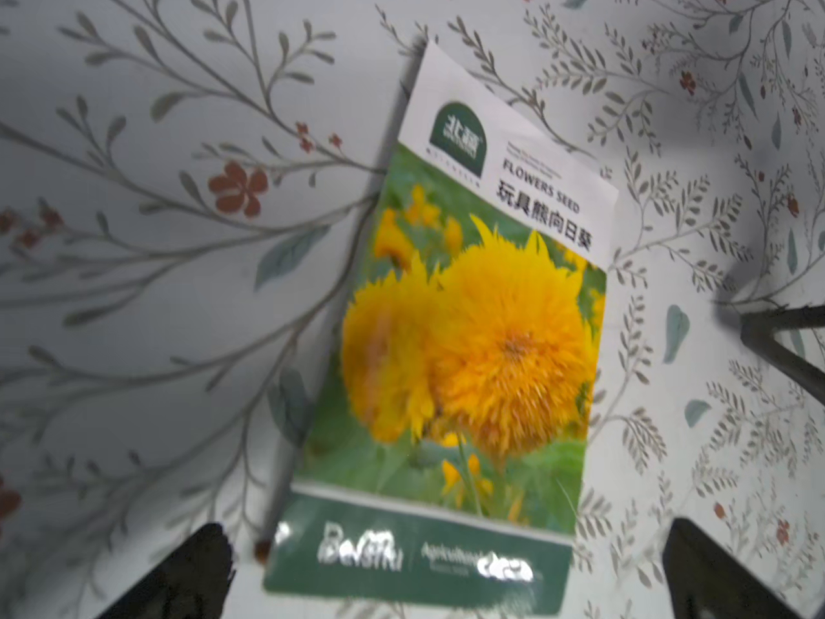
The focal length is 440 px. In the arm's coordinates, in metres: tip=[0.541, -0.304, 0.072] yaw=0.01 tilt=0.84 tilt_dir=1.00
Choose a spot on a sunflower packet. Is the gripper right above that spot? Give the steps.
Sunflower packet: pixel (436, 485)
Where the gripper would land: (365, 503)
Gap right in the image ~ 0.026 m
Gap up in the image ~ 0.003 m
Image right, in the arm's axes = (cos(yaw), sin(yaw)) = (cos(0.01), sin(0.01)) = (1.000, 0.010)
Image up, in the arm's axes = (-sin(yaw), cos(yaw)) = (-0.010, 1.000)
Move = gap right * image right + gap up * image up = 0.026 * (1.000, 0.010) + 0.003 * (-0.010, 1.000) = (0.026, 0.003) m
Goal = tip + move = (0.541, -0.304) + (0.026, 0.003) = (0.567, -0.301) m
Distance to move = sqrt(0.026**2 + 0.003**2) = 0.026 m
Lined up (within 0.02 m)? 0.026 >= 0.02, so no
